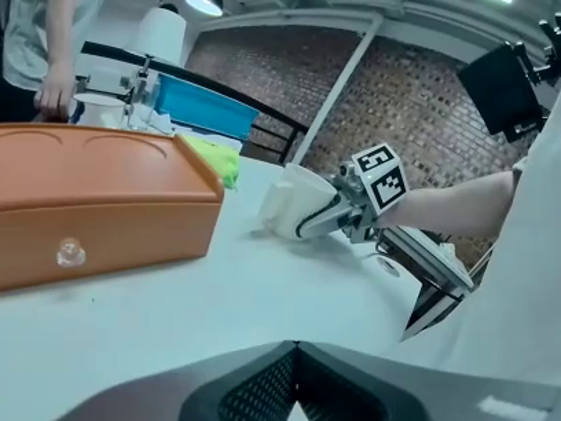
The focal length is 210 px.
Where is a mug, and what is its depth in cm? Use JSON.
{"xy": [299, 193], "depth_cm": 28.3}
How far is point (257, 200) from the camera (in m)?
0.386
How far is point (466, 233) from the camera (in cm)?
29.1
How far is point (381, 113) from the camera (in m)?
1.749
